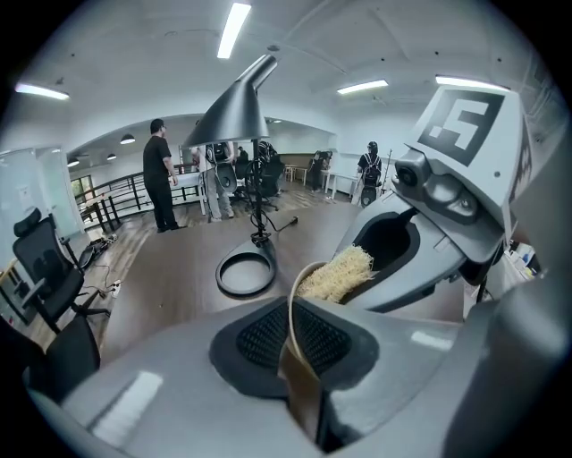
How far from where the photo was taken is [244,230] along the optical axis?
49.3cm

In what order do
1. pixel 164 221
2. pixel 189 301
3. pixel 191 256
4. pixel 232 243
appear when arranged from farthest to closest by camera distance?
pixel 164 221, pixel 232 243, pixel 191 256, pixel 189 301

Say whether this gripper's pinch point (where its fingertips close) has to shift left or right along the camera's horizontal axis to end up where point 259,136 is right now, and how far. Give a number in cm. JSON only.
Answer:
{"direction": "left", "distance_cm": 4.7}

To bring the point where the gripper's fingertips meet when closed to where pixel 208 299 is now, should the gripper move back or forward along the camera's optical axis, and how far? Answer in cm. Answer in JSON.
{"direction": "forward", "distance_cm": 12.4}

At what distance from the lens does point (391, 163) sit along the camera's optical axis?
8.693 ft

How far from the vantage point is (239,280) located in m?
0.285

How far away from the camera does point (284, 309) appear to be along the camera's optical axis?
10.0cm

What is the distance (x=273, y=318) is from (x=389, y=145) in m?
4.168

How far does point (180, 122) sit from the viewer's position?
2.356 meters

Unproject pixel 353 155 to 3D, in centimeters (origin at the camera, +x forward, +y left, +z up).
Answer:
(349.8, -196.6, 223.3)

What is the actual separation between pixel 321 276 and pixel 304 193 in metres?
4.013

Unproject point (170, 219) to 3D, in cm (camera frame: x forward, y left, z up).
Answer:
(159.9, 170.3, 15.0)

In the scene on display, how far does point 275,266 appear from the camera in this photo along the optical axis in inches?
13.31

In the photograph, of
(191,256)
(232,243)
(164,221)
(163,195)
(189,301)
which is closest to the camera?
(189,301)

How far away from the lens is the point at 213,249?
37.9 cm

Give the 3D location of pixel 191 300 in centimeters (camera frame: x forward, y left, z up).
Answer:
(22.4, 19.6, -14.4)

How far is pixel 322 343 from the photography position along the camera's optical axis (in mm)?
64

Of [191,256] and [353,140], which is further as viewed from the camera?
[353,140]

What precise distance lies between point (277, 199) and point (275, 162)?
3.081 ft

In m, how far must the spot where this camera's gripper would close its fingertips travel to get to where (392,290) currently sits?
0.074

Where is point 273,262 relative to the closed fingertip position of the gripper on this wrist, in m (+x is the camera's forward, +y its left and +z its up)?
(0.219, 0.044, -0.028)

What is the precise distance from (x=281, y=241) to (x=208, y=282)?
0.811 ft

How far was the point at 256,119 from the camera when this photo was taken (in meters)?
0.167

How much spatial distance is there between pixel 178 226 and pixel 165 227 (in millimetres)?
204

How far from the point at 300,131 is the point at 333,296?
497.0 cm

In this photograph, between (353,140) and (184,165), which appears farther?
(353,140)

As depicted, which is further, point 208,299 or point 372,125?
point 372,125
